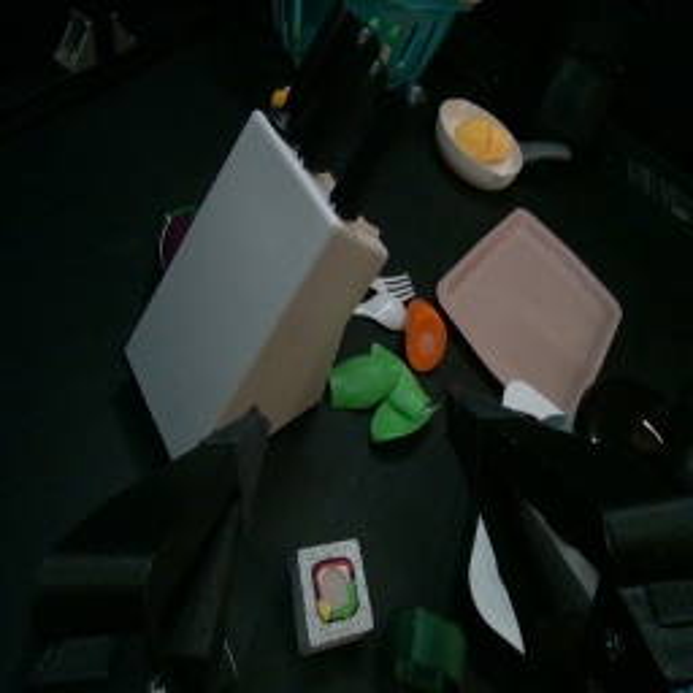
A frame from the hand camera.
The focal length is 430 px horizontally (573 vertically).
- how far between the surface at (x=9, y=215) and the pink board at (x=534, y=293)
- roughly 52.5cm
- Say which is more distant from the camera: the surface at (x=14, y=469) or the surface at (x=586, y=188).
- My answer is the surface at (x=586, y=188).
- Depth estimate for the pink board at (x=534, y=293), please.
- About 50.2cm.
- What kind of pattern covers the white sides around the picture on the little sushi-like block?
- Fine dark speckles
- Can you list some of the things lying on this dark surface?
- Knife block, pan, pink tray, fork, toy vegetables
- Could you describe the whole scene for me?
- A robot gripper reaches over a dark surface scattered with what look like toy kitchen items. A large pale knife block with black-handled knives leans across the left side, with green and orange toy food pieces beside it. A pink tray and a small pan holding something yellow sit on the right, and a teal basket is at the top.
